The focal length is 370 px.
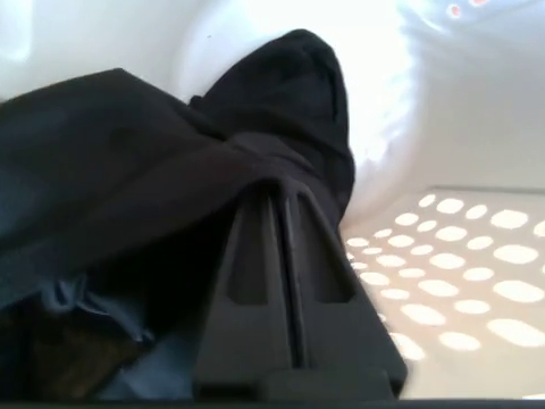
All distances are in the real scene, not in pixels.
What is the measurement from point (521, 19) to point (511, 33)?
0.50 inches

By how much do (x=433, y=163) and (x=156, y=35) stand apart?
34.4 cm

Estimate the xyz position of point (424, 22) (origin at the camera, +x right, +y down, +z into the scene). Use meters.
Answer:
(0.169, -0.204, 0.422)

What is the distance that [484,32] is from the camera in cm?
37.7

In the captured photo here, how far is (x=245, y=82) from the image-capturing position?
1.347 feet

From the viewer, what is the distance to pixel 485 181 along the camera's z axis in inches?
13.69

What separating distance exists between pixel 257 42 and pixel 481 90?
241 mm

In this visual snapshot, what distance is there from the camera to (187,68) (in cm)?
42.8

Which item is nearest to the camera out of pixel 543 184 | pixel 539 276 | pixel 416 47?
pixel 539 276

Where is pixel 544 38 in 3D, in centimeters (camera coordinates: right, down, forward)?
(23.2, -14.2, 32.8)

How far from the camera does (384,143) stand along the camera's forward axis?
45.6cm

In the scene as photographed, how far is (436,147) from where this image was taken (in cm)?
41.7

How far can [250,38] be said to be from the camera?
423 millimetres

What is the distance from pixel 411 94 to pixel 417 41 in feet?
0.195

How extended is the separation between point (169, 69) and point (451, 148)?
1.064 feet

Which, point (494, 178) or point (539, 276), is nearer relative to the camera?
point (539, 276)

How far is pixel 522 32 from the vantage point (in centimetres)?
34.4

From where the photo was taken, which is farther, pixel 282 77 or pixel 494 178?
pixel 282 77

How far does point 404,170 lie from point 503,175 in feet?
0.388

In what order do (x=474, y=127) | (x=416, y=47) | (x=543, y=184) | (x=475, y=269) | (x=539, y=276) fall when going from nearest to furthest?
(x=539, y=276) < (x=475, y=269) < (x=543, y=184) < (x=474, y=127) < (x=416, y=47)

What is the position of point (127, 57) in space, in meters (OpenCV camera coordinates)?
(-0.168, -0.170, 0.415)

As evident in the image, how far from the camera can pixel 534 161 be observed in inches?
12.36

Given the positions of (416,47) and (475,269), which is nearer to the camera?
(475,269)
